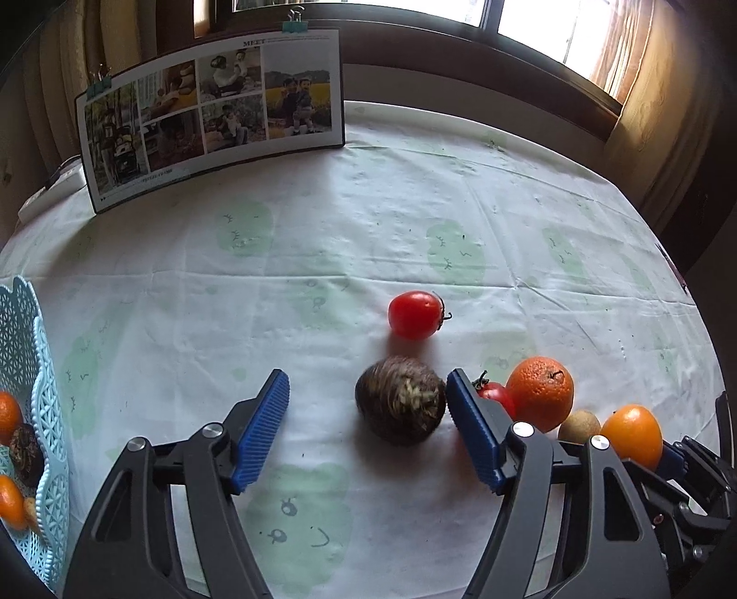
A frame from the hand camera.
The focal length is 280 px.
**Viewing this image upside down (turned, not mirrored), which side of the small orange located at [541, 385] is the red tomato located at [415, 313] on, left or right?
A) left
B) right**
B

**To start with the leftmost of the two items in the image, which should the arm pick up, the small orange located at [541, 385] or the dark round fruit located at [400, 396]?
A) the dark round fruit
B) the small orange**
A

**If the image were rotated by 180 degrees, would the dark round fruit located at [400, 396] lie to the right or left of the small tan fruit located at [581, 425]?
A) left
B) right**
B

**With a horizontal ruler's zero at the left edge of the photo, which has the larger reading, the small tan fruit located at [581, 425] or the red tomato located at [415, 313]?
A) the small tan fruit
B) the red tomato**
A

